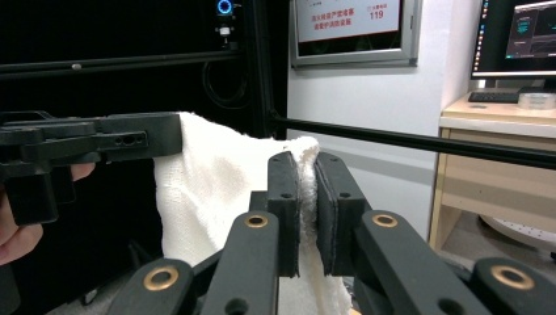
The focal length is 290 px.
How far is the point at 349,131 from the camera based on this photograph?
1.071 m

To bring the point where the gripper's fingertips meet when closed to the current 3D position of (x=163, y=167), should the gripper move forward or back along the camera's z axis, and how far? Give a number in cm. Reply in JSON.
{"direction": "forward", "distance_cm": 6.2}

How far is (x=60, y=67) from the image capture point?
2.731 feet

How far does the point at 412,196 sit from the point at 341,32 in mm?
803

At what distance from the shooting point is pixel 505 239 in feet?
4.781

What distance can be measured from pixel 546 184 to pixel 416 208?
454 mm

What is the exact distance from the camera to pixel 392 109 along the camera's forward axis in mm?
1222

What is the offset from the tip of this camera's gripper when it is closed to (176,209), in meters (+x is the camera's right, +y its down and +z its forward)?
(-0.069, 0.024, 0.057)

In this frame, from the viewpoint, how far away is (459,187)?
1.181 metres

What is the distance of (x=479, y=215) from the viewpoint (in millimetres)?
1641

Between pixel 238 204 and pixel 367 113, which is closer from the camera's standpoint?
pixel 238 204

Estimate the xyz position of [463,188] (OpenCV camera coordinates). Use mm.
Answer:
(771, 129, 1173)

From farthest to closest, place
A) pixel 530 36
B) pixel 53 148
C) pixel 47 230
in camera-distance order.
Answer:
pixel 530 36 > pixel 47 230 > pixel 53 148

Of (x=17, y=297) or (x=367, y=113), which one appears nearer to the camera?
(x=17, y=297)

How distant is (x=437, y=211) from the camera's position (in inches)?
49.51

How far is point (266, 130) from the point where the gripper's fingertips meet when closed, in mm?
1237

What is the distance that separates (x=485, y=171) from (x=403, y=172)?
306mm

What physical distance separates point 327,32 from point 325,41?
0.040 m

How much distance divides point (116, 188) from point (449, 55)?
56.43 inches

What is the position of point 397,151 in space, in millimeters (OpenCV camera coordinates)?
(540, -26, 1275)

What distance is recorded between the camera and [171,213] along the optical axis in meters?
0.170

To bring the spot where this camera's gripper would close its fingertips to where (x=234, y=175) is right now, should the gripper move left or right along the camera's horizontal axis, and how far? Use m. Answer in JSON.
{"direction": "left", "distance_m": 0.030}

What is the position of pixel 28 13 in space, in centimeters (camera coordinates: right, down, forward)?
(-71.0, -40.9, 80.9)

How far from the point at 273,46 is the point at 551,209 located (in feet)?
4.027

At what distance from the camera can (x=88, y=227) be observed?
3.835ft

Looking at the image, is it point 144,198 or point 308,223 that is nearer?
point 308,223

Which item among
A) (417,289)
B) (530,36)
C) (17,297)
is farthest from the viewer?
(530,36)
